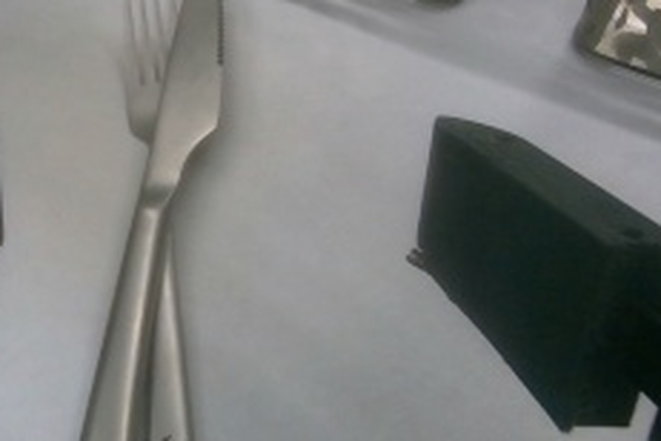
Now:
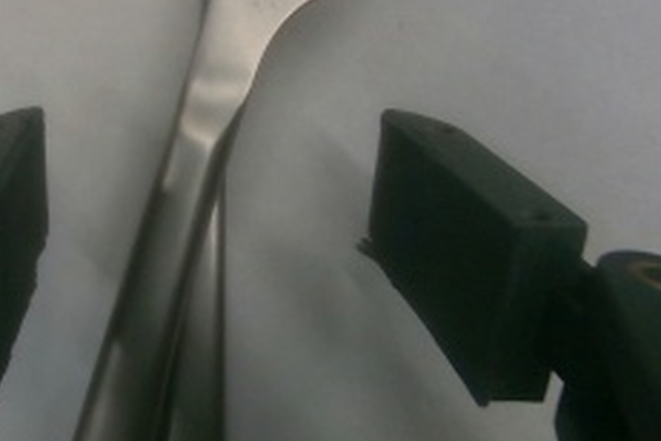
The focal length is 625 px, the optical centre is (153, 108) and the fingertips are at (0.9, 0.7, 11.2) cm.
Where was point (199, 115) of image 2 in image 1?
[150, 200]
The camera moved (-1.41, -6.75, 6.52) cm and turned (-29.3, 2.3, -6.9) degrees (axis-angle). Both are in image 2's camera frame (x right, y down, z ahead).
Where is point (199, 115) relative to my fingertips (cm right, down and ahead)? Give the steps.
In image 1: (150, 200)
Lens distortion: small
Without the rotation = (150, 200) rotated by (29.3, -2.3, 6.9) degrees = (132, -133)
Shift in y = -133 - 115 = -248 px
Pixels from centre = -133 - 108 = -241 px
Depth = (focal length · move down - pixels from centre · move ahead) / shift = (625 · (-6.75) - (-241) · 6.52) / (-248) = (-4218.75 - (-1571.32)) / (-248) = -2647.43 / (-248) = 10.7 cm
Right of the camera = (x - centre x) · depth / focal length = (199 - 153) · 10.7 / 625 = 0.8 cm
Down from the camera = (y - centre y) · depth / focal length = (115 - 108) · 10.7 / 625 = 0.1 cm
Offset = (right, down, depth) - fingertips = (0.8, 0.1, 10.7) - (0.9, 0.7, 11.2) = (-0.1, -0.6, -0.5) cm
Between the fingers? yes
